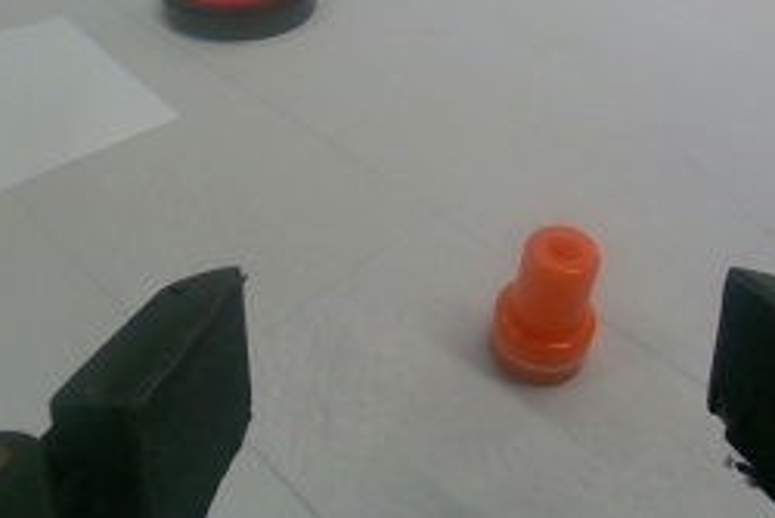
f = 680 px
the orange cap est. width: 2.5cm
longest side of the orange cap: 4.1cm
range to the orange cap: 16.6cm
